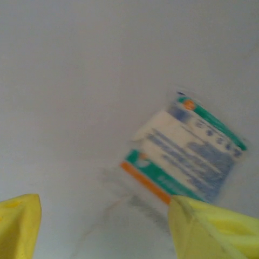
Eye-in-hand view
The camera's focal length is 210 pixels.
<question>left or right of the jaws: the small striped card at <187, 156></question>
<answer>right</answer>
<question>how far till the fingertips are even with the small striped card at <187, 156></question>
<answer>~9.2 centimetres</answer>
